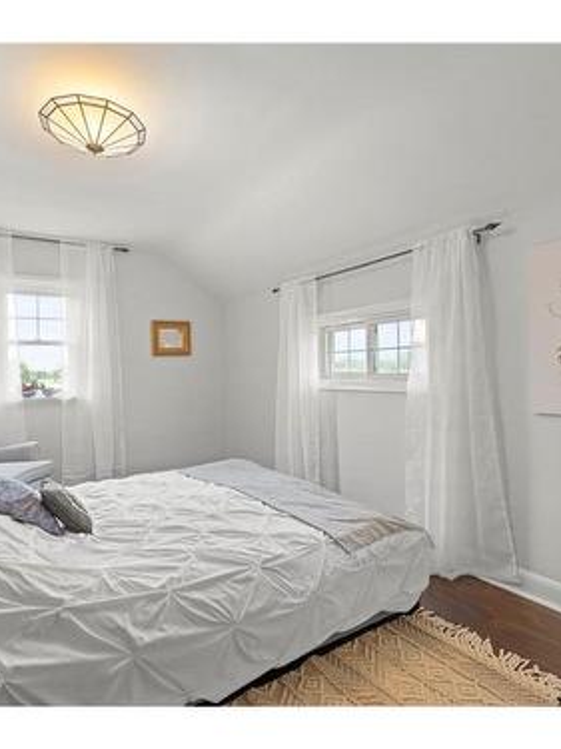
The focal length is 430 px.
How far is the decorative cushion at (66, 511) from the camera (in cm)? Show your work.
Edges: (43, 482), (91, 534)
Actual size ≈ 27.8 cm
Size in pixels = √((91 - 43)² + (534 - 482)²) = 71 px
Depth = focal length × actual size / size in pixels = 430 × 27.8 / 71 = 168.4 cm
